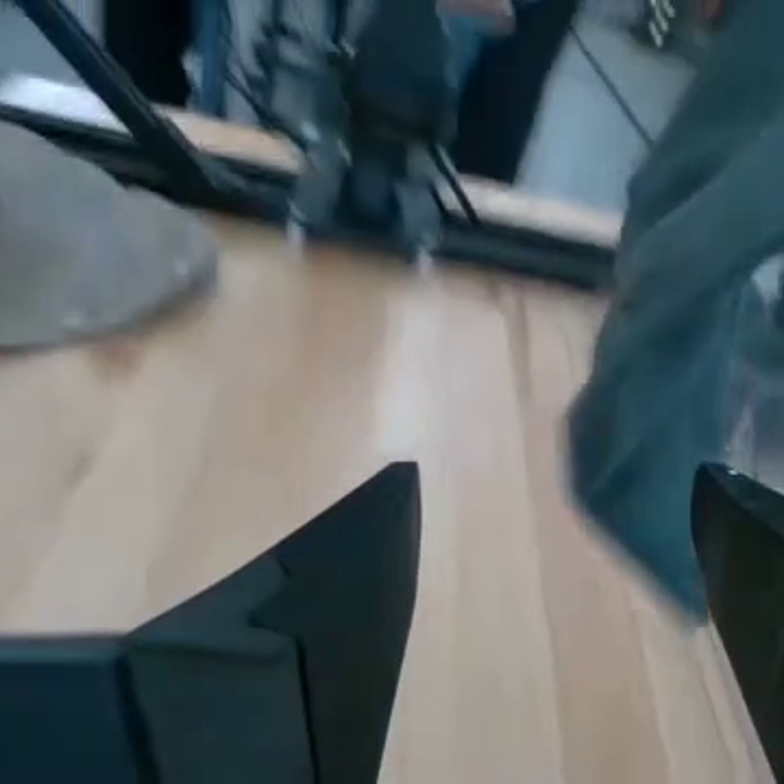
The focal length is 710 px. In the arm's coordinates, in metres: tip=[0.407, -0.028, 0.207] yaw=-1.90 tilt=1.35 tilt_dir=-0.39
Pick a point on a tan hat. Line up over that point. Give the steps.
Tan hat: at (33, 258)
Spot straight below the gripper: below the image
Offset right in the image ~ -0.246 m
Offset up in the image ~ 0.321 m
Image right, in the arm's axes = (cos(yaw), sin(yaw)) = (cos(-1.90), sin(-1.90)) = (-0.323, -0.946)
Image up, in the arm's axes = (-sin(yaw), cos(yaw)) = (0.946, -0.323)
Move = offset right * image right + offset up * image up = -0.246 * (-0.323, -0.946) + 0.321 * (0.946, -0.323) = (0.383, 0.129) m
Target = tip + move = (0.407, -0.028) + (0.383, 0.129) = (0.790, 0.101) m
Distance to move = sqrt(0.383**2 + 0.129**2) = 0.404 m
Lined up already (within 0.02 m)? 0.404 >= 0.02, so no
